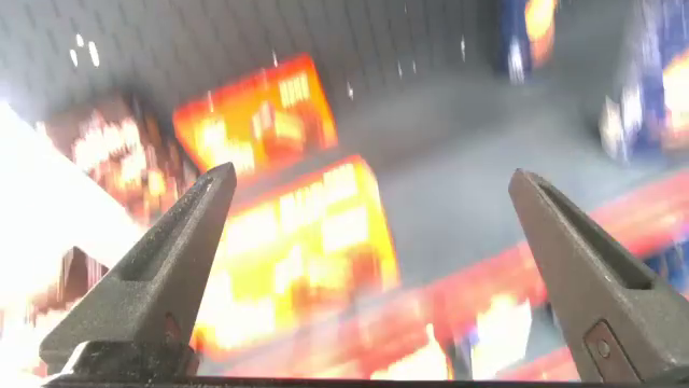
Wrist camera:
What's the distance from my viewpoint to the point at (561, 105)? A rough figure will do. Say it as you would aloud.
Answer:
three hundred ninety-four millimetres
What's the distance from my viewpoint to the point at (106, 17)? A rough figure will do. Say it as you would aloud.
Answer:
three hundred forty-three millimetres
Camera-to-point at (291, 82) range? A rough figure will do. Say it as you would aloud.
Answer:
four hundred seventeen millimetres
Report the depth difference of the point at (227, 138) with respect to the point at (249, 277). A rough figure will do. Say it as you would aloud.
Answer:
one hundred twenty millimetres
distance from the point at (227, 138) to the point at (106, 17)? A rough figure will do. Say it as you would aloud.
Answer:
one hundred sixty-three millimetres
What depth would a depth sensor at the camera report for the point at (164, 250)? A rough figure will do. Say it as you would aloud.
Answer:
eighty-four millimetres
What depth would a depth sensor at the camera report for the point at (481, 108)? A rough figure will do. Say it as you would aloud.
Answer:
four hundred twenty-six millimetres
